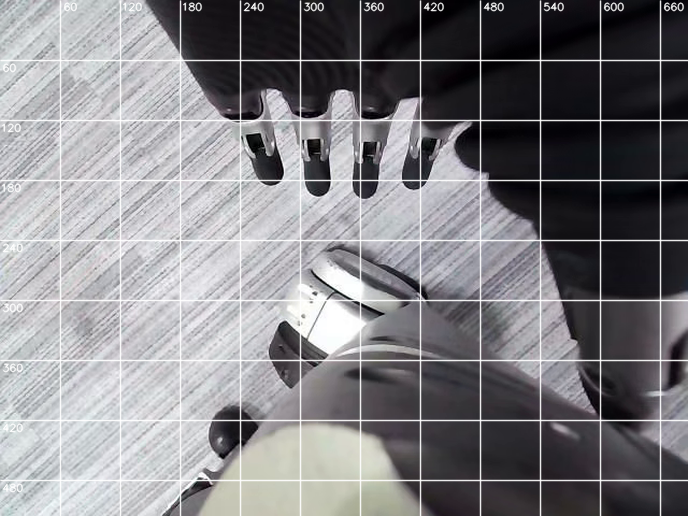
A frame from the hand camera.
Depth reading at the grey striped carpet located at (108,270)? Approximately 54.5 centimetres.
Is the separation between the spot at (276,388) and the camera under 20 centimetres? No
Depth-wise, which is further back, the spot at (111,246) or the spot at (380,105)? The spot at (111,246), by depth.
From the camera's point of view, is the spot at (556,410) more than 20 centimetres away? No
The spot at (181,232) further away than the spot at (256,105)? Yes
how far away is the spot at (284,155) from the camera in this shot The camera is 54.0 centimetres from the spot at (284,155).
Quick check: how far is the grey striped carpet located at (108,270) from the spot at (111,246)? It comes to 4.0 centimetres.
